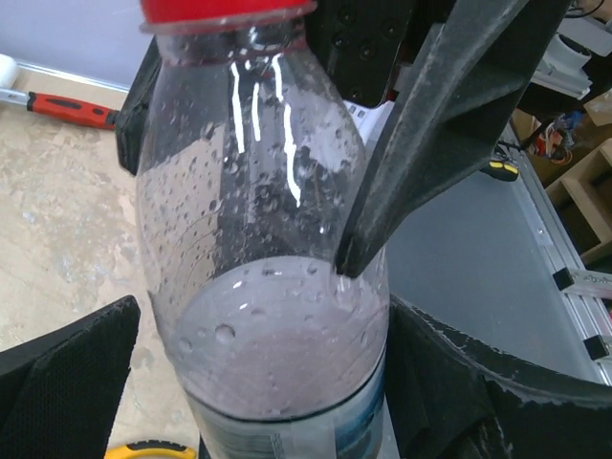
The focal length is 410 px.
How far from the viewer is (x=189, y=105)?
0.251 ft

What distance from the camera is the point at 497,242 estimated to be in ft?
2.301

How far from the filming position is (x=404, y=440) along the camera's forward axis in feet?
0.383

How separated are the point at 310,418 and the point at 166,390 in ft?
1.124

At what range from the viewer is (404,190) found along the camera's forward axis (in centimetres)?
8.7

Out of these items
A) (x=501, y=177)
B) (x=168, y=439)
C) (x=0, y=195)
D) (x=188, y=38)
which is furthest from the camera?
(x=501, y=177)

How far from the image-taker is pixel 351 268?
83mm

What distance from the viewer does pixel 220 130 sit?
0.249 ft

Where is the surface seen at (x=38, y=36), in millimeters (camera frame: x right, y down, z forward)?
(-392, -282, 577)

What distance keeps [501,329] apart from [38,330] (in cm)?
57.1

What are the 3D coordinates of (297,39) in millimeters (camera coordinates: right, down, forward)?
(-2, -36, 78)

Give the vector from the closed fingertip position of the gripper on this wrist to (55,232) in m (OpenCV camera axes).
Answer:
(-0.256, -0.021, 0.284)

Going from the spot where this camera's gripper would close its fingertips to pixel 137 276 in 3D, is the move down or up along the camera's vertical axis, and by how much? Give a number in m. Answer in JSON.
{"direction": "down", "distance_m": 0.027}

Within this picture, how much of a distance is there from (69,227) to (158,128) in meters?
0.429

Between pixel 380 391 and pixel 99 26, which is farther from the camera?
pixel 99 26

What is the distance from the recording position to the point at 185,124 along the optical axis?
0.077 m

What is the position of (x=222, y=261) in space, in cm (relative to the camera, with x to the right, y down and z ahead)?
(-1.6, 0.6, 8.0)

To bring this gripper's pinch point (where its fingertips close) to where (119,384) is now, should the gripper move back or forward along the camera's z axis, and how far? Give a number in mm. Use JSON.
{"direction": "back", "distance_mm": 24}

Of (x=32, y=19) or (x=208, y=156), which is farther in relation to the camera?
(x=32, y=19)

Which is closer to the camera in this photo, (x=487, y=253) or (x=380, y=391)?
(x=380, y=391)

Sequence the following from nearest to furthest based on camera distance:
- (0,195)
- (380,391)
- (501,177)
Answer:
(380,391)
(0,195)
(501,177)

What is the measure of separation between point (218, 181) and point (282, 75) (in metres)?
0.023

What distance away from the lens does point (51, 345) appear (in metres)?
0.090

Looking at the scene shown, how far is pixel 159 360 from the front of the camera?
39.9cm

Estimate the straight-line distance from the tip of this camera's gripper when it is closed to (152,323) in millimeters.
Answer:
315

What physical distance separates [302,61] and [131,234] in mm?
438
